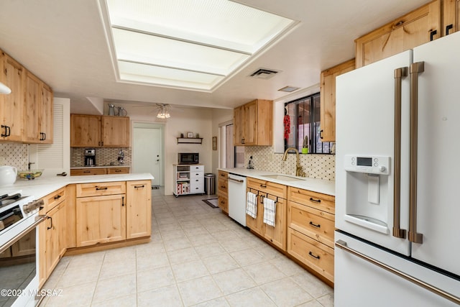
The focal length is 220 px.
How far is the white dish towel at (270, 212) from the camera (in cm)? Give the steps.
Edges: (270, 198), (268, 225)
Physical size ≈ 34.3 cm
Size in pixels = sqrt((270 - 268)^2 + (225 - 198)^2) = 27 px
Distance = focal length * physical size / size in pixels = 220 * 34.3 / 27 = 279.5 cm
